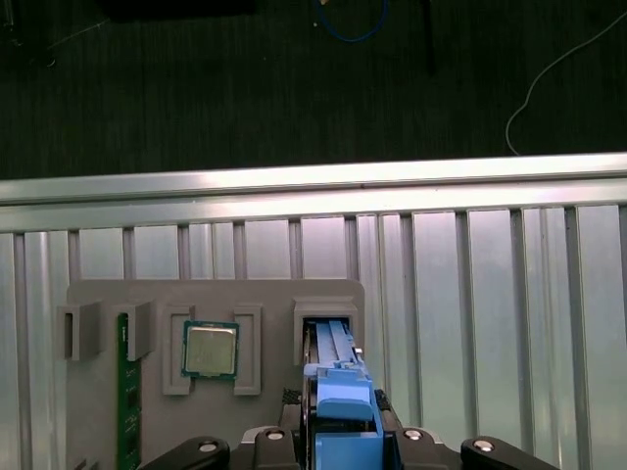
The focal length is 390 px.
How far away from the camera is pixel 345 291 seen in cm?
26.9

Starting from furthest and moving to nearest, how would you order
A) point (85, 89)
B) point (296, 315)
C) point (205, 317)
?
point (85, 89) > point (205, 317) > point (296, 315)

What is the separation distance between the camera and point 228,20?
1.092 m

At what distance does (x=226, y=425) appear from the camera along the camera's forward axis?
26.6 centimetres

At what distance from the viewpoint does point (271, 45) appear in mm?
1092

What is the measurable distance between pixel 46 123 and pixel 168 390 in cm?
115.1

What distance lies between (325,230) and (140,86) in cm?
104.4

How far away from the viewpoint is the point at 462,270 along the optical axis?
278 mm

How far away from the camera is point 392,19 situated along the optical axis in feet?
3.607

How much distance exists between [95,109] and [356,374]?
122.2cm

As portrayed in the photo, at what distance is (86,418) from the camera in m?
0.266

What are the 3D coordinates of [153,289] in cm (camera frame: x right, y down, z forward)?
(-11.1, 3.5, 26.7)

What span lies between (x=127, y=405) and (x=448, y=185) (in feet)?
0.870

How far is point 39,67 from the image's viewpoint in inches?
42.94

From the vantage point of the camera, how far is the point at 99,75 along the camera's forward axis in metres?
1.089

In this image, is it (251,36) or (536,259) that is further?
(251,36)

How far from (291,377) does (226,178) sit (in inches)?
5.74

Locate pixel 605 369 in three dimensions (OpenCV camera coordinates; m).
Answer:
(0.210, 0.094, 0.276)

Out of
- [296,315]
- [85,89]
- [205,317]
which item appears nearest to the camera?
[296,315]

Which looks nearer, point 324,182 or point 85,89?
point 324,182

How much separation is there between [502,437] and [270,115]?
0.983 m

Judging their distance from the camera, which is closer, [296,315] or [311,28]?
[296,315]

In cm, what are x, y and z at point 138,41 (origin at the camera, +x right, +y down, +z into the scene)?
(-49.7, -56.1, 108.8)
